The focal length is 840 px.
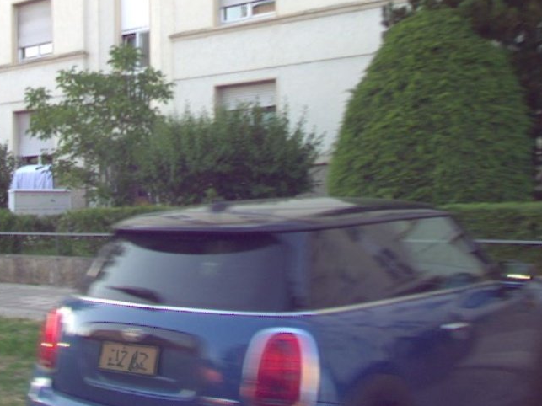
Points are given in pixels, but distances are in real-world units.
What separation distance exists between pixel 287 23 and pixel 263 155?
5334 mm

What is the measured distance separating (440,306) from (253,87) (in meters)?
15.4

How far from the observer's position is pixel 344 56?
58.3 ft

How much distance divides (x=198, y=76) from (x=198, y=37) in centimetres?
87

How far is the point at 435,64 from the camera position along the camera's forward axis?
1127 centimetres

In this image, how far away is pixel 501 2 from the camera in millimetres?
12194

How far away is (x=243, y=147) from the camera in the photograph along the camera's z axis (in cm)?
1409

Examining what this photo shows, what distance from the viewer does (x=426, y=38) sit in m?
11.4

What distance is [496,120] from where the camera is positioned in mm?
11062

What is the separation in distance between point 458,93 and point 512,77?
29.5 inches

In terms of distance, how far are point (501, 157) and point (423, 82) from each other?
4.31ft

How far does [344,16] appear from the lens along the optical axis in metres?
17.8

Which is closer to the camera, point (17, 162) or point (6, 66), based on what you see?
point (17, 162)

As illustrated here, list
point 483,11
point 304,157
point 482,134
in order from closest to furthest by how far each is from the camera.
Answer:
point 482,134 < point 483,11 < point 304,157

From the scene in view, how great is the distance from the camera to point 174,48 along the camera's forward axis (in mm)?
19988

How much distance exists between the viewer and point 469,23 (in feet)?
37.9

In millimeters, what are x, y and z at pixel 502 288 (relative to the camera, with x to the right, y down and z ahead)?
(1195, 441, 4795)

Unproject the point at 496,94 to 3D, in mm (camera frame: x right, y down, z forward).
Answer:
(2688, -1301, 11065)

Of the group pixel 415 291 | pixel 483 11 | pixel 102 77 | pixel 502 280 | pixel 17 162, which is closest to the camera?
pixel 415 291

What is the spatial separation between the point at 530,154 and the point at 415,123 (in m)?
1.42

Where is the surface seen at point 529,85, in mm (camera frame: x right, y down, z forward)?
(3243, -1483, 11675)

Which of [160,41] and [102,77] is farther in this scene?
[160,41]
